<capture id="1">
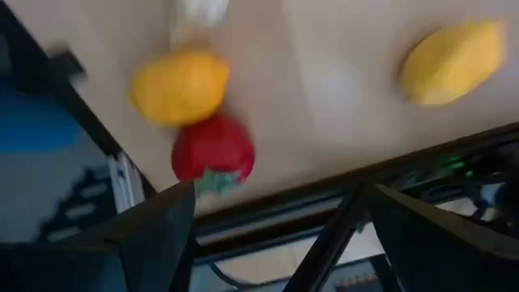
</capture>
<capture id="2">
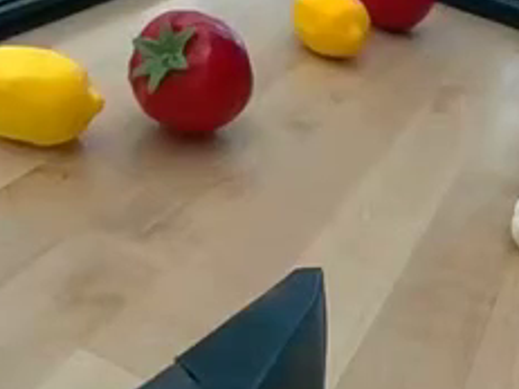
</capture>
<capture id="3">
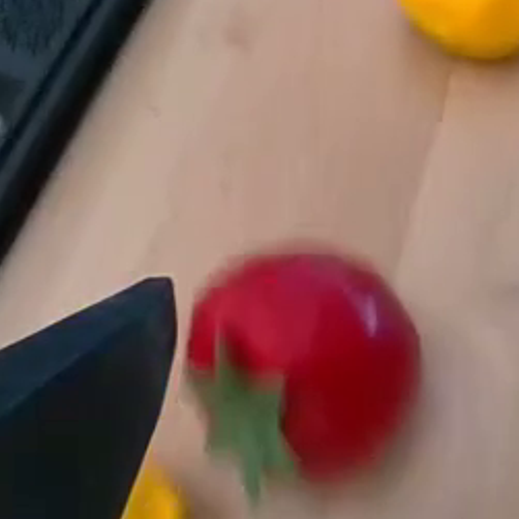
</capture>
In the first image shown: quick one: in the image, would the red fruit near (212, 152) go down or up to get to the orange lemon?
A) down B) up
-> B
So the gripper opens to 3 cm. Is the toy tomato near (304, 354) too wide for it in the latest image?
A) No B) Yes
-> B
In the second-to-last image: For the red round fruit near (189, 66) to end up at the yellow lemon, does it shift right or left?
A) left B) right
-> A
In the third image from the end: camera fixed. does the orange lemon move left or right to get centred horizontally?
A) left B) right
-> B
